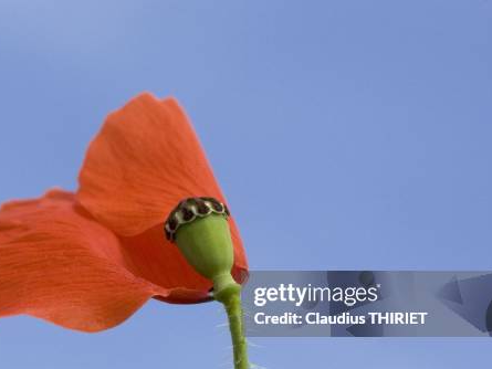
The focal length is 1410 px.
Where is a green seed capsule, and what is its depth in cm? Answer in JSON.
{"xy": [206, 242], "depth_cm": 19.2}
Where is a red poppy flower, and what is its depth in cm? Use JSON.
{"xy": [65, 246], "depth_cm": 19.4}
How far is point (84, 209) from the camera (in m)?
0.200
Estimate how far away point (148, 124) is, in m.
0.202
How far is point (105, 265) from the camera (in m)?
0.192
